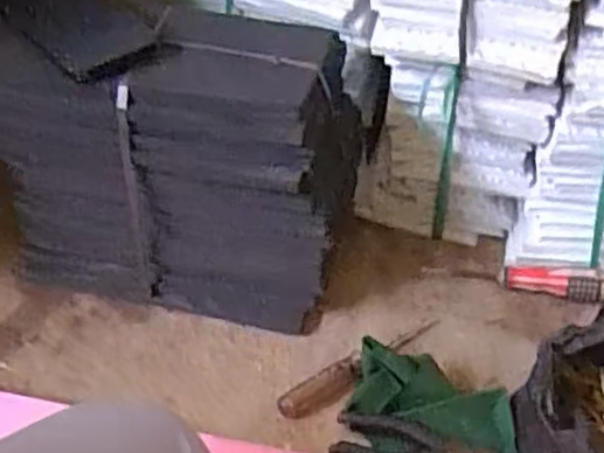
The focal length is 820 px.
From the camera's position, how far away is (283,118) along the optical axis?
636mm

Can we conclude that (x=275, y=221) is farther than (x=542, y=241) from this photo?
No

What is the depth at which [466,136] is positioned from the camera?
2.448 feet

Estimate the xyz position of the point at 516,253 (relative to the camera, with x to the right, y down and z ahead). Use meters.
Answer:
(0.210, 0.027, 0.791)

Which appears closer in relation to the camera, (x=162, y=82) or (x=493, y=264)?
(x=162, y=82)

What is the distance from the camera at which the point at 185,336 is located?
0.752 m

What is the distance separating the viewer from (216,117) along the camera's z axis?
653mm

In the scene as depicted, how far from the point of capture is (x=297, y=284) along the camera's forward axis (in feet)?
2.426

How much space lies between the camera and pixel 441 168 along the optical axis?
782 millimetres

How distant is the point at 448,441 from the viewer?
0.670 metres

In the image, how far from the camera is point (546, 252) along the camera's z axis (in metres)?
0.781

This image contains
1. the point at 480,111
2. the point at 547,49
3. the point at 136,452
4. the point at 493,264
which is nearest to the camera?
the point at 136,452

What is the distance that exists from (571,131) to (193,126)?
0.323 meters

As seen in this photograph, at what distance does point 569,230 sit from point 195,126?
1.200 ft

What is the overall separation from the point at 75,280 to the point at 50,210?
0.237 feet

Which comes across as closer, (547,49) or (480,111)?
(547,49)

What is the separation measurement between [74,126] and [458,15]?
32.7 cm

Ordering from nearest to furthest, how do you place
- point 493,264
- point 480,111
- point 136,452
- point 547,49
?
point 136,452 < point 547,49 < point 480,111 < point 493,264

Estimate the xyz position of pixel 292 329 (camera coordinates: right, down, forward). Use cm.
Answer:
(-0.8, 9.6, 76.2)

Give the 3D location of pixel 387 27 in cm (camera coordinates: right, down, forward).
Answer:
(7.0, -16.2, 66.9)

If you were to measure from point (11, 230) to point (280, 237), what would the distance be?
256 millimetres

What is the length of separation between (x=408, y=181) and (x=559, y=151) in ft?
0.496

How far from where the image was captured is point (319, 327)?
0.753 metres
